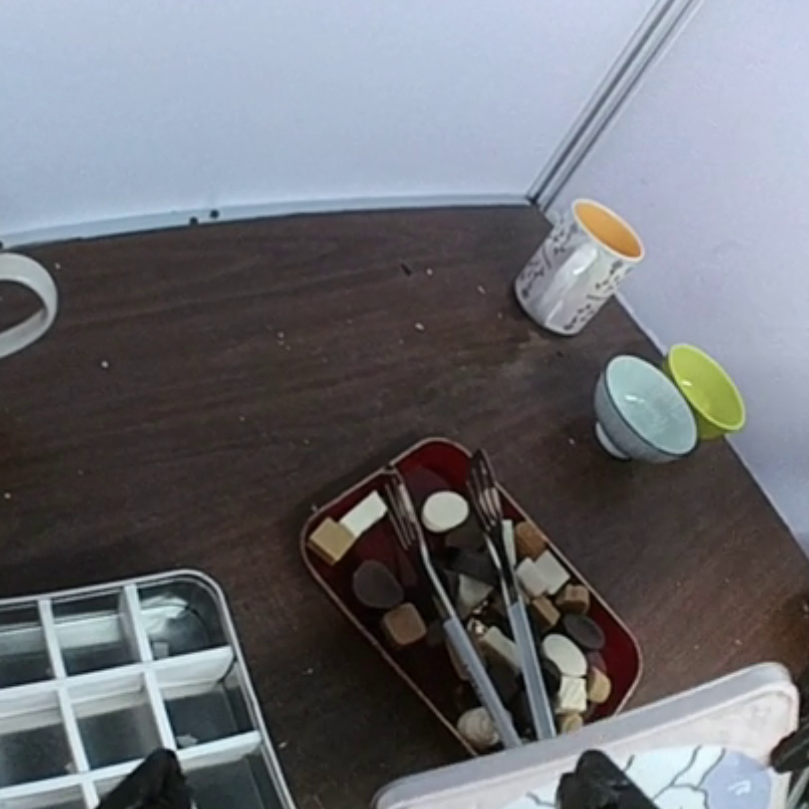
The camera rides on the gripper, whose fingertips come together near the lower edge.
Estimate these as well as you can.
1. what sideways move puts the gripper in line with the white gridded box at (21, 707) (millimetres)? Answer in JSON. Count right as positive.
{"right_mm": -170}
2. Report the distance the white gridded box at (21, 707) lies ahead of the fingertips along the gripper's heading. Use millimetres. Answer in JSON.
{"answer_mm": 135}
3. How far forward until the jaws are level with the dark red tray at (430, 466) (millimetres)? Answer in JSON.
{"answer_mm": 389}
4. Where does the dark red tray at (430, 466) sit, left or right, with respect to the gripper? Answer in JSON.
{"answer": "right"}
